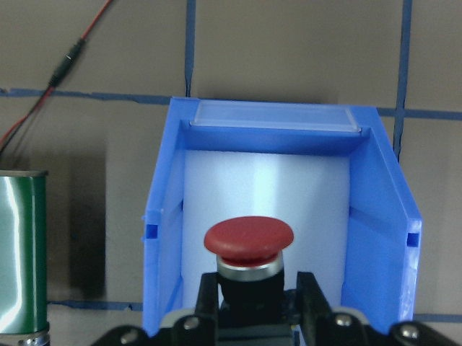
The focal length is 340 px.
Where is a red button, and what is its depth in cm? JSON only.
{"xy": [246, 241], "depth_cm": 14.4}
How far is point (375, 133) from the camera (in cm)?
30.1
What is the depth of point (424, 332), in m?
0.10
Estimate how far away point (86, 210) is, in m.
0.38
